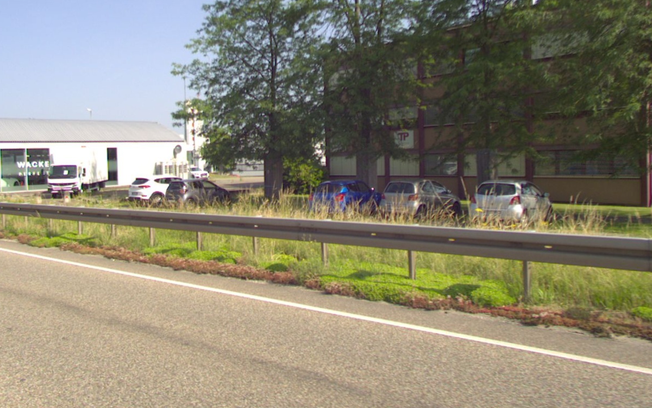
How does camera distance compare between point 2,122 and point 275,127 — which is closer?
point 275,127

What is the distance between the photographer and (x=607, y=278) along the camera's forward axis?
665 cm

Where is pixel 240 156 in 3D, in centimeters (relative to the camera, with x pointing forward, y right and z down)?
(2788, -448, -239)

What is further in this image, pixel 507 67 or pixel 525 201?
pixel 507 67

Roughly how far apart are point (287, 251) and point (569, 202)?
23890mm

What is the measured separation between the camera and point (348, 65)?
24.8m

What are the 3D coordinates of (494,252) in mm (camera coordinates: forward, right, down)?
(6121, 1766, 490)

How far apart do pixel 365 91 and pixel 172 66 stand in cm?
996

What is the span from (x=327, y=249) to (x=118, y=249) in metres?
4.16

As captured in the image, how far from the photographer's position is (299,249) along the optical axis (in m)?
9.17

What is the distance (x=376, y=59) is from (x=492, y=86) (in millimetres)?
5093

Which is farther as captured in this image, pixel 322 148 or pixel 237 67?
pixel 237 67

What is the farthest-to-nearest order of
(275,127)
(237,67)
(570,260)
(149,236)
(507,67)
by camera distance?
(237,67) > (275,127) > (507,67) > (149,236) > (570,260)

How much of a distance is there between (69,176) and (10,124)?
55.2ft

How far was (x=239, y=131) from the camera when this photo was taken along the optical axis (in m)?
26.7

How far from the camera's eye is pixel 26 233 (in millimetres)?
12753

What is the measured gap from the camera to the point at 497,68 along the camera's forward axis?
831 inches

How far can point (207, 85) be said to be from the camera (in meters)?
29.7

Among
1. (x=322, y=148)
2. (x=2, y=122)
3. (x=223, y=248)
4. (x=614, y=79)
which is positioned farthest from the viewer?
(x=2, y=122)

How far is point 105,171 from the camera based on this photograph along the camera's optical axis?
40.1 m

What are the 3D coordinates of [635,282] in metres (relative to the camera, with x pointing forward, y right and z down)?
(6.42, 3.30, 0.80)

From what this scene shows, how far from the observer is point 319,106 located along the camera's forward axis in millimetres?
25411

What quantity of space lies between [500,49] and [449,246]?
846 inches
